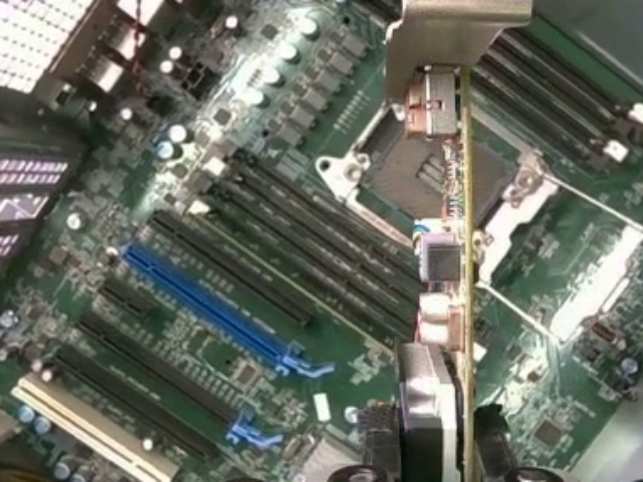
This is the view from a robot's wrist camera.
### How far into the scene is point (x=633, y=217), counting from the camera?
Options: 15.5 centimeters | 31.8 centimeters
31.8 centimeters

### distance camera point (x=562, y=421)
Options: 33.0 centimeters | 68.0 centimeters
33.0 centimeters

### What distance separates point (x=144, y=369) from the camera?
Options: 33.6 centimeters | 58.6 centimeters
33.6 centimeters

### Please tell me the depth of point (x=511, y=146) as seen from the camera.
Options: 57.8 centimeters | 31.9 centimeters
31.9 centimeters

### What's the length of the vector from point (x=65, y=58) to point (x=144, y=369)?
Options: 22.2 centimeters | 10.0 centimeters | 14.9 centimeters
14.9 centimeters

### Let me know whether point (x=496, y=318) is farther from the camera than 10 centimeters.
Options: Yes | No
Yes

